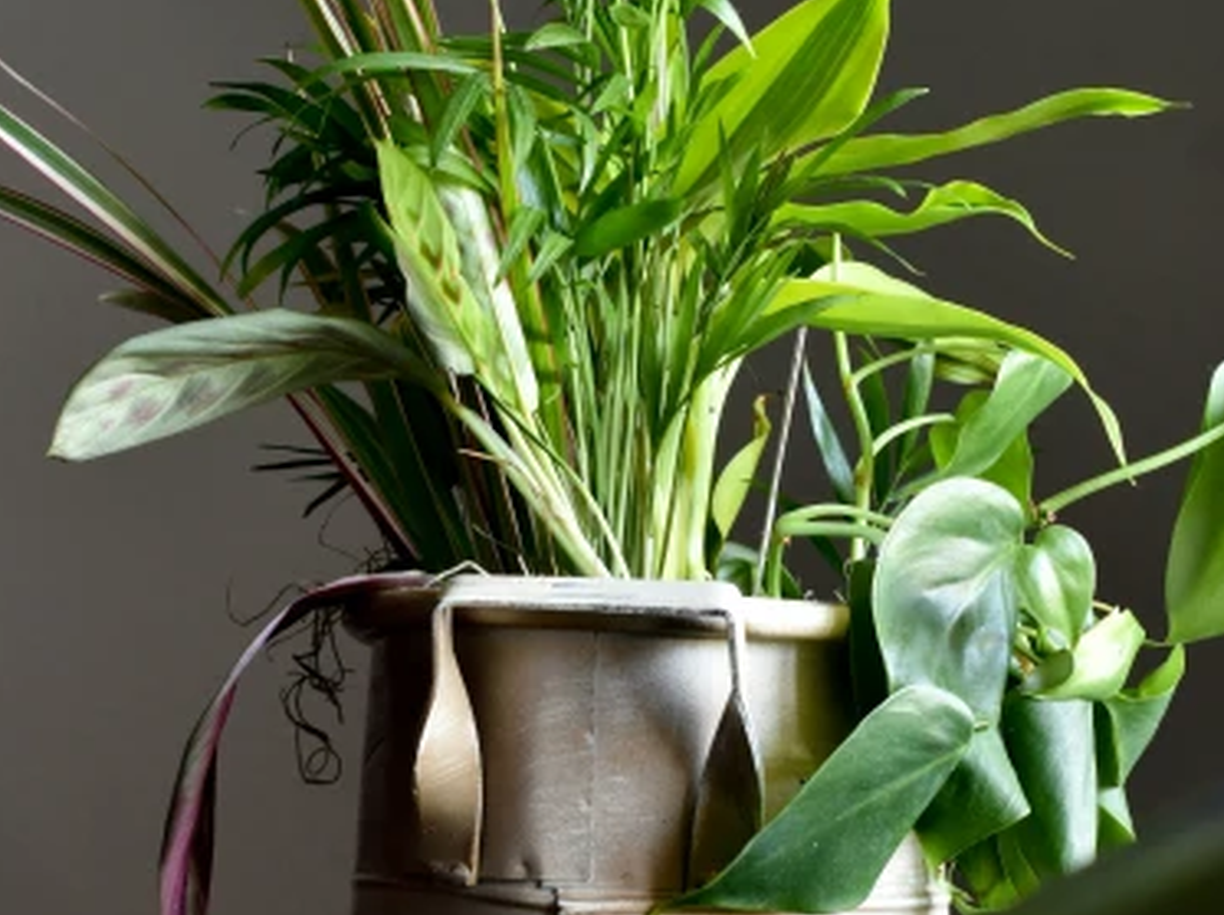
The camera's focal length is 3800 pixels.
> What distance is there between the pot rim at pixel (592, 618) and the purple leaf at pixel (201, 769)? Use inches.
~5.6 in
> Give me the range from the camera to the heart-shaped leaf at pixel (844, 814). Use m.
About 1.118 m from the camera.
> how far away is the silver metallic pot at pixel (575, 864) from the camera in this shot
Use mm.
1120 mm or so.
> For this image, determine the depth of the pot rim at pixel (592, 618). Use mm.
Somewhere near 1125 mm.
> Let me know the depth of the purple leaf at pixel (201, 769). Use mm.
It's 1178 mm away.
